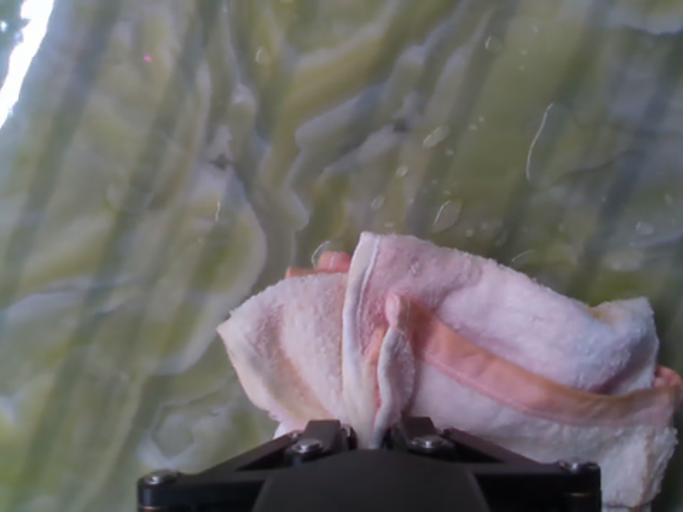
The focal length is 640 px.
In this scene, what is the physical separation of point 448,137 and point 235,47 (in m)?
0.10

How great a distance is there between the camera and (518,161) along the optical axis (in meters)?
0.28

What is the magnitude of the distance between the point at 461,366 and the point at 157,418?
16.3cm

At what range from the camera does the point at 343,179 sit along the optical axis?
0.946 feet

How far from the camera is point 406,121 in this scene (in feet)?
0.93

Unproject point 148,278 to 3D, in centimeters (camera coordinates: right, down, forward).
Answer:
(-8.7, 1.0, 29.6)

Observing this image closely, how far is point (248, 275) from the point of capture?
11.58 inches

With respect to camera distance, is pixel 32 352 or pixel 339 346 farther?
pixel 32 352

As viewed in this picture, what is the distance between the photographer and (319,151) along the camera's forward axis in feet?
0.94

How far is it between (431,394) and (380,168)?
121mm

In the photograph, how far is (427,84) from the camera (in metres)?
0.28

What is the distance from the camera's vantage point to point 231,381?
29.9cm

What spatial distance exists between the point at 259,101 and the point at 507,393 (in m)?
0.17

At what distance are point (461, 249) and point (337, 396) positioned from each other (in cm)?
12.1

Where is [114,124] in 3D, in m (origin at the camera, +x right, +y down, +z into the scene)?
(-0.100, -0.058, 0.291)

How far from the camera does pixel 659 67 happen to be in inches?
10.92

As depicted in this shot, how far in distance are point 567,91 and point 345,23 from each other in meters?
0.10

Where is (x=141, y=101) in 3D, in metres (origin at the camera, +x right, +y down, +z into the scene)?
(-0.088, -0.068, 0.289)

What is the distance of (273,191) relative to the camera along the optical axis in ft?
0.95

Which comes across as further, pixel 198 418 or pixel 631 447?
pixel 198 418
